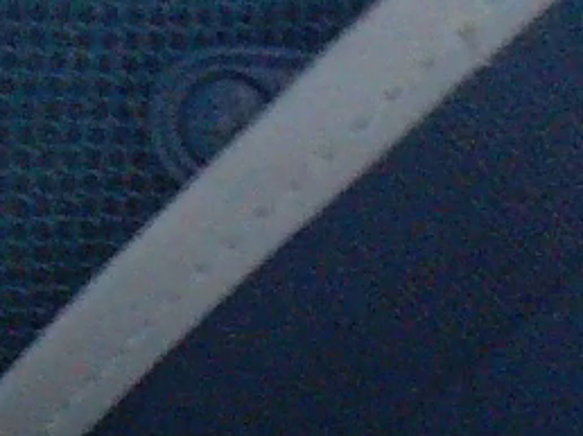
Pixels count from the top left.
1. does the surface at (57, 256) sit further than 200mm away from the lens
no
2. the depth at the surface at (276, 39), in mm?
91mm
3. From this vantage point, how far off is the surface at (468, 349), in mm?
88mm
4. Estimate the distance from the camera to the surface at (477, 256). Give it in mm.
88mm
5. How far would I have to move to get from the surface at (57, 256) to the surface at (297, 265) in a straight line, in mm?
24mm
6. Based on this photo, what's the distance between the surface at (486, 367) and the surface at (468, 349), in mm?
3mm
